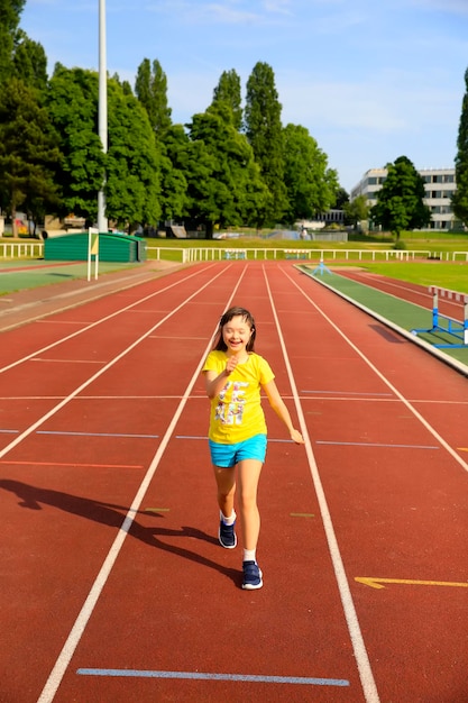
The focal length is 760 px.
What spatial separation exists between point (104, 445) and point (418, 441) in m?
3.41

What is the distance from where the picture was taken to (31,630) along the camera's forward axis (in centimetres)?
411

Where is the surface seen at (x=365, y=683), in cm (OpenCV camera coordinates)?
(63, 159, 367)

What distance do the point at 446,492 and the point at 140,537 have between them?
2.78m

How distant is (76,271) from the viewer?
36.9 metres

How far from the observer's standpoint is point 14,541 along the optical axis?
17.6 ft

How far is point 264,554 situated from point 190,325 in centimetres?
1369

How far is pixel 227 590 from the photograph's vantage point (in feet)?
15.3

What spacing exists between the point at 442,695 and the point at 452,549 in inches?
76.0

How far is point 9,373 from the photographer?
11.9 meters

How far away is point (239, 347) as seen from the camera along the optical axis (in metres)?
4.63

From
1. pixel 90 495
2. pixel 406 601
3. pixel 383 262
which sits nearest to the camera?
pixel 406 601

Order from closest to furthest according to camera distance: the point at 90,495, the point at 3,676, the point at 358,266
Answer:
the point at 3,676 < the point at 90,495 < the point at 358,266

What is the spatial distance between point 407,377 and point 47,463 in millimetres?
6807

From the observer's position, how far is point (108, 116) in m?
65.4

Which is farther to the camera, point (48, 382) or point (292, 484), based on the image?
point (48, 382)

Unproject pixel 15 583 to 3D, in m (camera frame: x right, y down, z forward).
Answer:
(-1.34, 1.42, 4.69)

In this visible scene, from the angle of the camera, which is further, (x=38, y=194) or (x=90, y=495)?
(x=38, y=194)

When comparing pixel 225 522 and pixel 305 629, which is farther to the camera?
pixel 225 522

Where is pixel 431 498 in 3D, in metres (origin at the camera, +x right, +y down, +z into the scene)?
(1.68, 1.25, 6.50)

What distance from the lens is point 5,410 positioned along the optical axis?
30.8ft

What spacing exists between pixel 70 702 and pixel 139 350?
11.2m

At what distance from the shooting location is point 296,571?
497 centimetres
